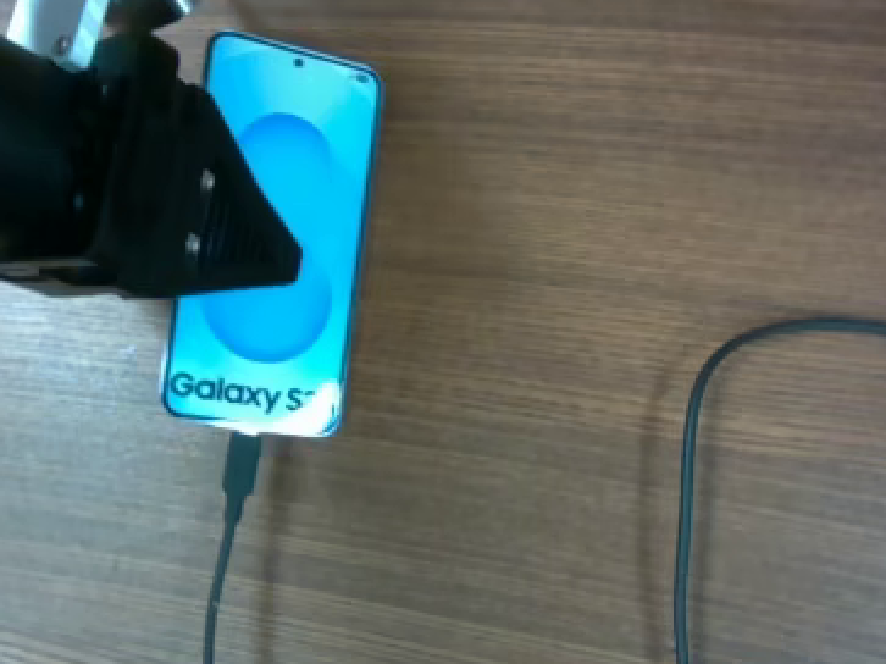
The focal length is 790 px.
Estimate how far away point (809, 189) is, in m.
0.288
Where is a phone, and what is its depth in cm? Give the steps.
Location: (262, 340)
Edge pixels: (248, 431), (301, 49)
Span in pixels = sqrt((301 - 248)**2 + (431 - 49)**2) = 386 px
Physical span ~ 15.0 cm
Distance from the camera = focal length * physical span / span in pixels = 790 * 15.0 / 386 = 30.7 cm
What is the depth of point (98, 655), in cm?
33.6
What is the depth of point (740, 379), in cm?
29.1
